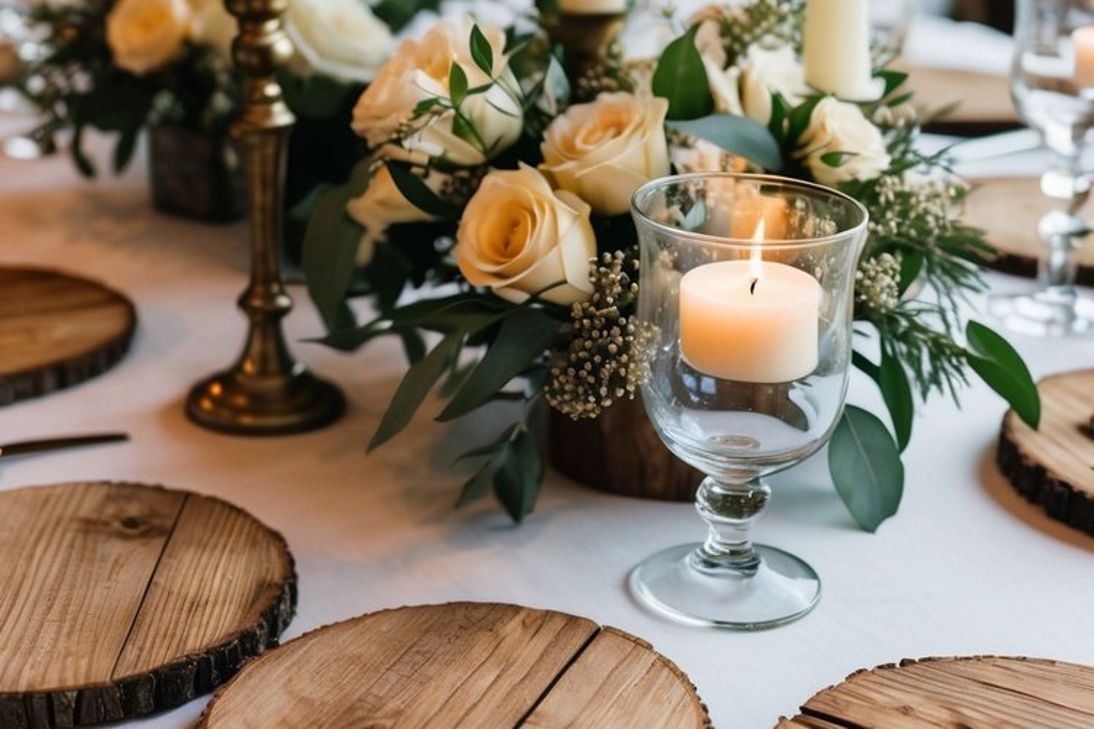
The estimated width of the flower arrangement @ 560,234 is 266 millimeters.
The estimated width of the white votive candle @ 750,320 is 47 millimeters.
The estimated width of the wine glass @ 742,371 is 69 millimeters.
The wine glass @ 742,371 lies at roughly 914 millimeters from the camera.
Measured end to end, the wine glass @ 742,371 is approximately 158 millimeters.
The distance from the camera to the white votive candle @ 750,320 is 908 millimeters.
